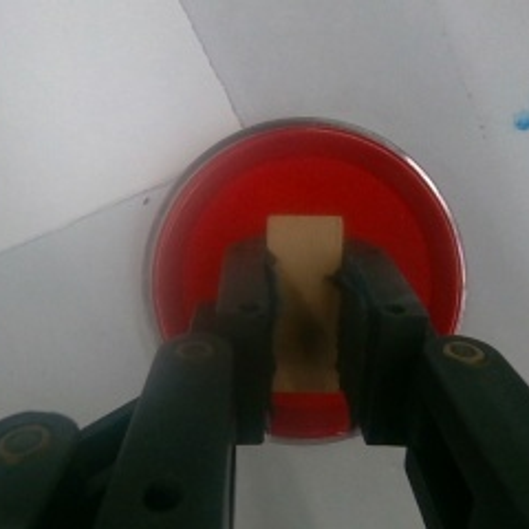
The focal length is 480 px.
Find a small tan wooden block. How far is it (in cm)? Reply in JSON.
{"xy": [303, 236], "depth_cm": 9.7}
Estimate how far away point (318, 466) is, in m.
0.131
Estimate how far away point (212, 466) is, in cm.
5.4
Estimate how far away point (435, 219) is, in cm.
11.7
